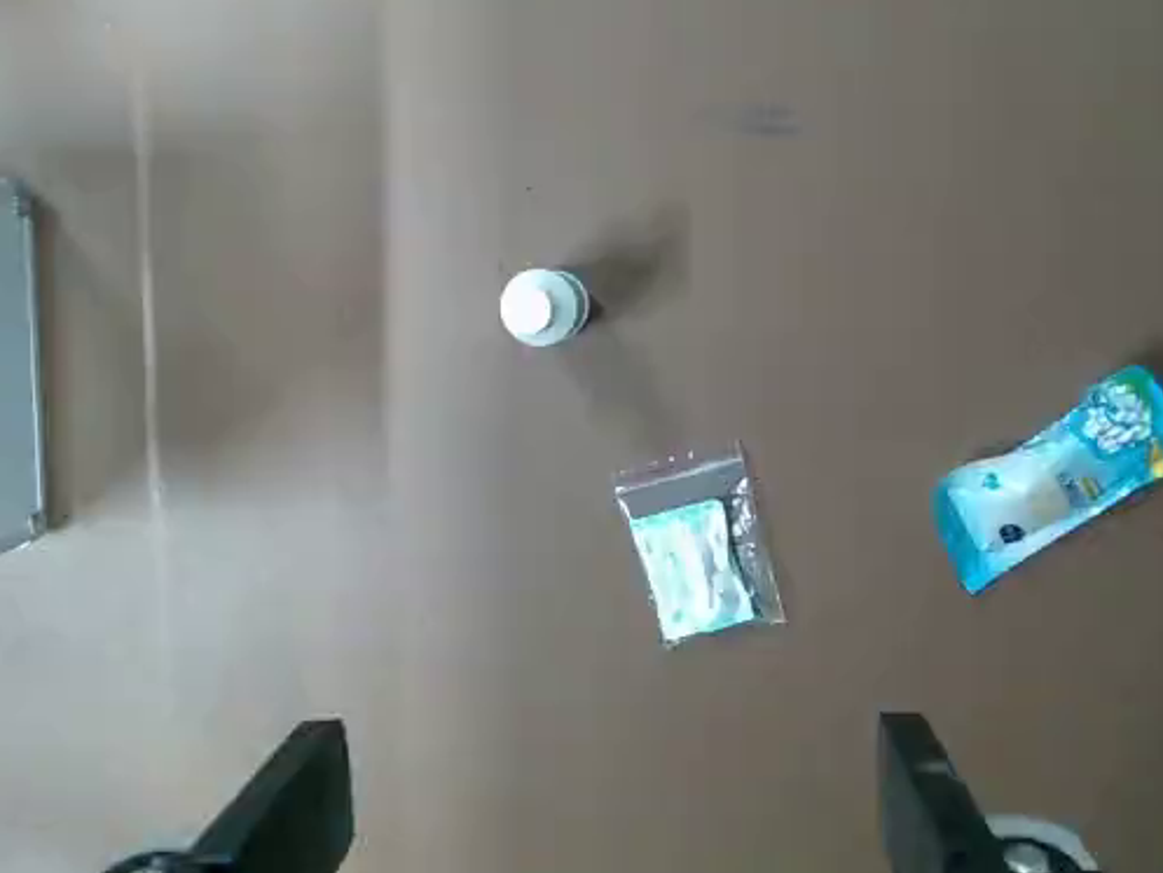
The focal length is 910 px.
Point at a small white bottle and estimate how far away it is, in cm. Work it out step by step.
Position in the image: (544, 303)
Edges: (545, 270), (545, 345)
Span in pixels = 345 − 270 = 75 px
Actual span ≈ 4.4 cm
Distance from the camera = focal length × actual span / span in pixels = 910 × 4.4 / 75 = 53.4 cm
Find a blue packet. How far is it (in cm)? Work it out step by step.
Position in the image: (1002, 506)
Edges: (1034, 436), (1084, 521)
Span in pixels = √((1084 − 1034)² + (521 − 436)²) = 99 px
Actual span ≈ 6.5 cm
Distance from the camera = focal length × actual span / span in pixels = 910 × 6.5 / 99 = 59.7 cm
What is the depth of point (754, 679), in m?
0.631
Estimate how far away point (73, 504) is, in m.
0.640
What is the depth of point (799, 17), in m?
0.569
